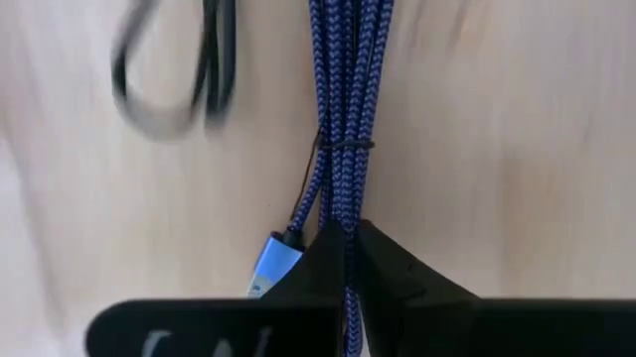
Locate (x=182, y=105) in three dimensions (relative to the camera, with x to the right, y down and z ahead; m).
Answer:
(-0.050, -0.028, 0.117)

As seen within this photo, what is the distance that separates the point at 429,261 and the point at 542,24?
0.275 feet

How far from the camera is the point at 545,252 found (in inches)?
4.29

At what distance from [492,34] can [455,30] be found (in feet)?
0.037

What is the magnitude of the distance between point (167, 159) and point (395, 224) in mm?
88

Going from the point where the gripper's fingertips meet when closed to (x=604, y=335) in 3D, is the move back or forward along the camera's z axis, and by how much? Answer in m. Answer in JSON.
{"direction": "back", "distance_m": 0.073}

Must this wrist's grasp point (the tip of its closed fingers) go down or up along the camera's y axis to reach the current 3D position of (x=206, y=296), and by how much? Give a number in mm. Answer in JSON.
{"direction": "down", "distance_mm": 27}

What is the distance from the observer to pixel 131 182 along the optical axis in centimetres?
12.5

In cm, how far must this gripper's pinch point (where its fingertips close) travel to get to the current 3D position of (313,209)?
1.6

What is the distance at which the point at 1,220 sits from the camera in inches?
5.37

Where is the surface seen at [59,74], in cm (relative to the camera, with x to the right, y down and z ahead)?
(-10.0, -4.1, 12.1)

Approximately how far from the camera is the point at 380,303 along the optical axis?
0.237 ft

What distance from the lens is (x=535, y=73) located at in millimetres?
100

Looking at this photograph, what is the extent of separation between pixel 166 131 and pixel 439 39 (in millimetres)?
101

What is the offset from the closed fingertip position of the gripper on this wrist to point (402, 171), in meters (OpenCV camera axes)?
(0.018, -0.023, 0.001)

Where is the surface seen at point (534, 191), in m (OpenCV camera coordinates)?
(0.071, 0.003, 0.106)

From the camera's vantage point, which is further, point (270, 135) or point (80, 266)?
point (80, 266)

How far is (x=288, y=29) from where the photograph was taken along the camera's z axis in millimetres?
107

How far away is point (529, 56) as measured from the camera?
99 millimetres

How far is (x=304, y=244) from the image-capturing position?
117mm

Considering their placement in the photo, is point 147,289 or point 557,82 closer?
point 557,82

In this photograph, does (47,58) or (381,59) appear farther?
(47,58)

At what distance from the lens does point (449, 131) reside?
0.349 feet

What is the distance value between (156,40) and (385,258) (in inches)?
4.24

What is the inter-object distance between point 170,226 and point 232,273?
30mm
